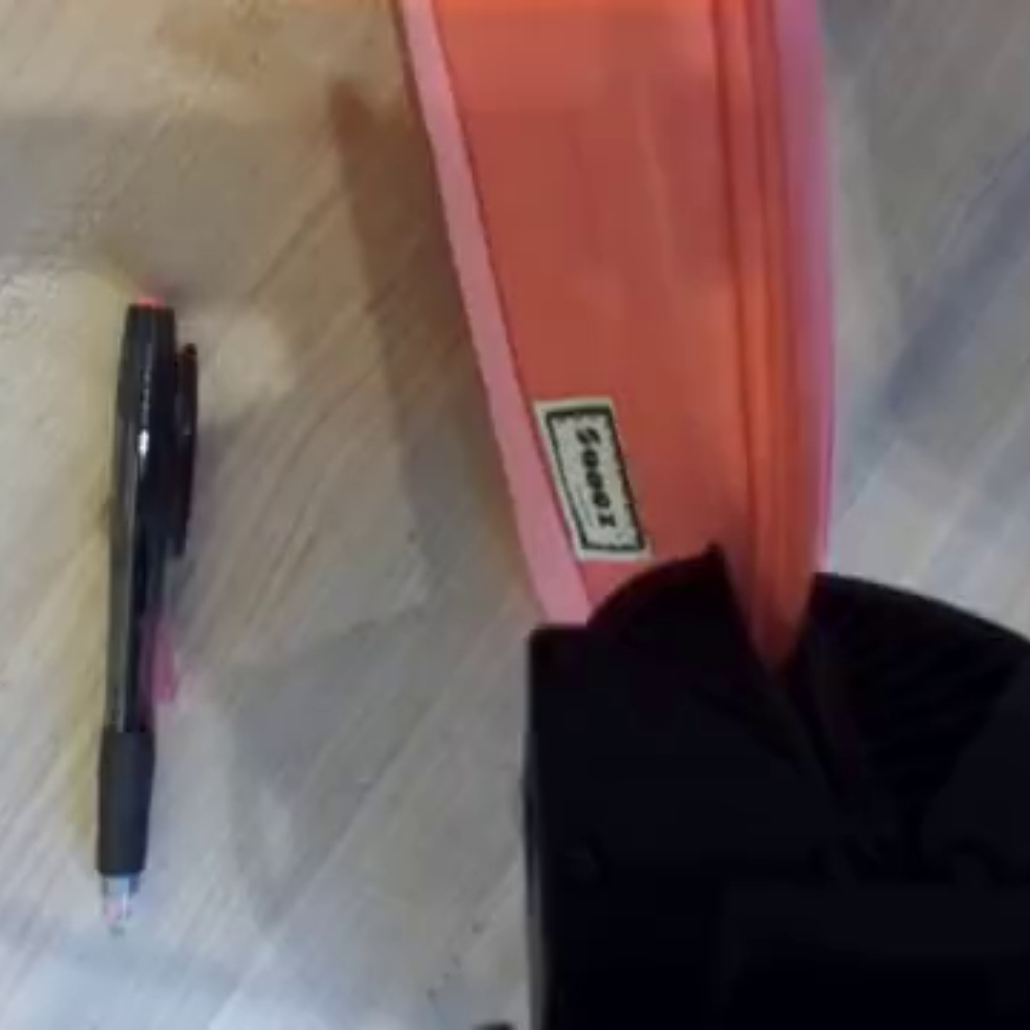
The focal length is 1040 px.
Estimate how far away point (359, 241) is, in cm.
24.0
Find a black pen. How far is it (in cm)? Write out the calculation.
Location: (158, 367)
Endpoints: (131, 912), (161, 303)
Span in pixels = √((161 - 131)² + (912 - 303)²) = 610 px
Actual span ≈ 14.0 cm
Depth = focal length × actual span / span in pixels = 1040 × 14.0 / 610 = 23.9 cm
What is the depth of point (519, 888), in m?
0.276
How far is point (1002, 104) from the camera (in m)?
0.284
